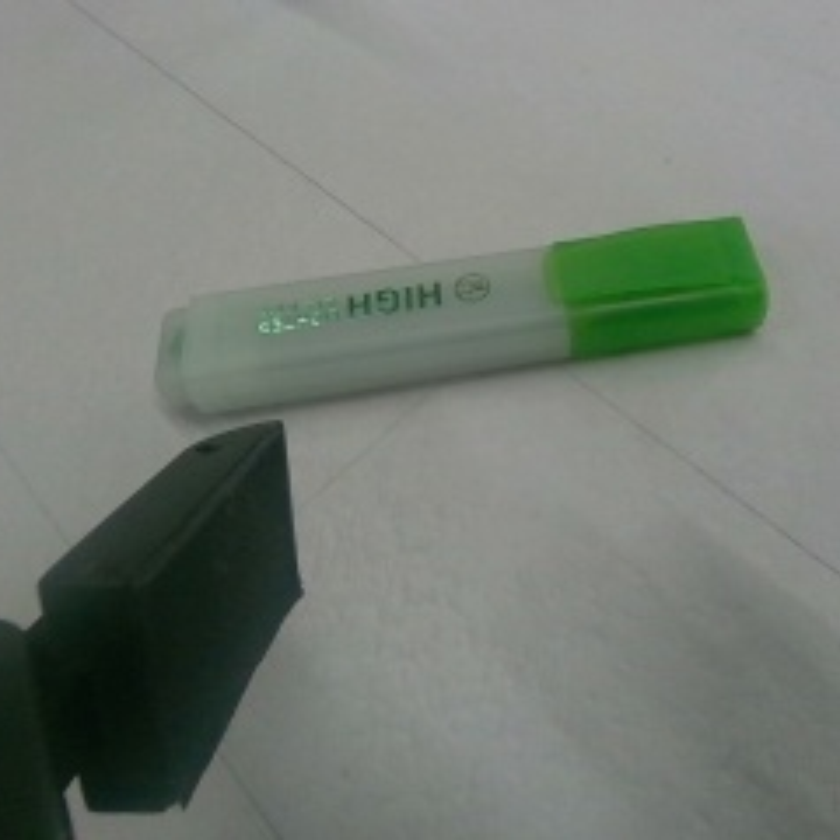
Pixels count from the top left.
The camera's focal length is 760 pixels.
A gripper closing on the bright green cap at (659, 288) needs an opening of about 2.5 centimeters.
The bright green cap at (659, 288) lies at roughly 14.9 centimeters from the camera.
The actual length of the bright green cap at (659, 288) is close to 4.0 centimeters.
